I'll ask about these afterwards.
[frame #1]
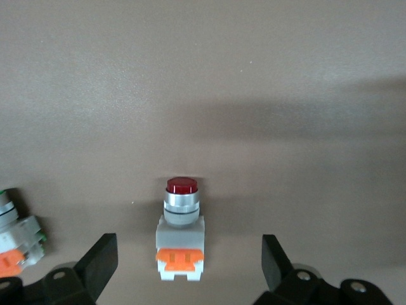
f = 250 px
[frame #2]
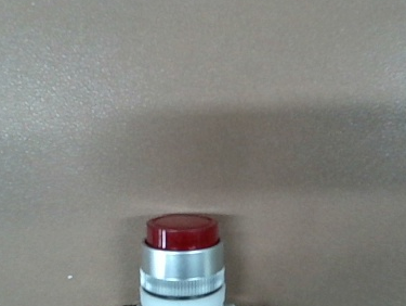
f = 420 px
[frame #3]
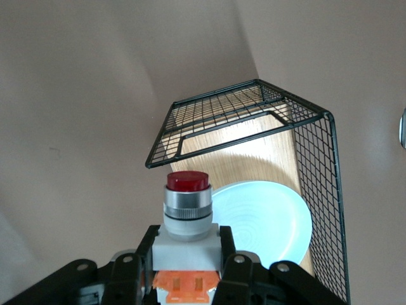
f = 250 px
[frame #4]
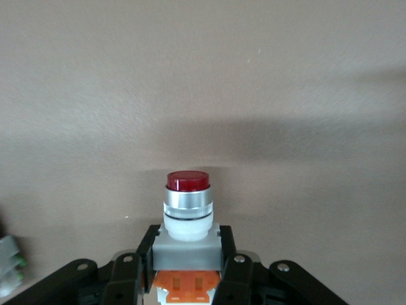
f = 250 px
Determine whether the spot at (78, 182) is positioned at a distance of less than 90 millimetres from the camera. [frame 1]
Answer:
No
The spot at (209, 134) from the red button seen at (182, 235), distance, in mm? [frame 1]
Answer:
81 millimetres
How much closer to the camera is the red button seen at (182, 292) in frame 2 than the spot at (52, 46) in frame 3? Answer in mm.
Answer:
269 millimetres
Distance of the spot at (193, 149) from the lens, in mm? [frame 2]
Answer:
148 millimetres
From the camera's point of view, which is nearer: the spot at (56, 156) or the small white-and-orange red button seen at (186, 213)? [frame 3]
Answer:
The small white-and-orange red button seen at (186, 213)
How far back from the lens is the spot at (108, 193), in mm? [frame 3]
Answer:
499 millimetres
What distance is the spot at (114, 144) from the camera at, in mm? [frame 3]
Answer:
460 millimetres
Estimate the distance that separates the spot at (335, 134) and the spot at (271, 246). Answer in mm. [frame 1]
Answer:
121 millimetres
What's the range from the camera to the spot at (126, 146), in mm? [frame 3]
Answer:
462 millimetres
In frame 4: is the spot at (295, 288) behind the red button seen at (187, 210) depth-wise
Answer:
No
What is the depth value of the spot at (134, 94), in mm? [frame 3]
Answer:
425 millimetres
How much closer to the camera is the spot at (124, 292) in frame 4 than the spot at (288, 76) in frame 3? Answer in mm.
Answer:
332 millimetres
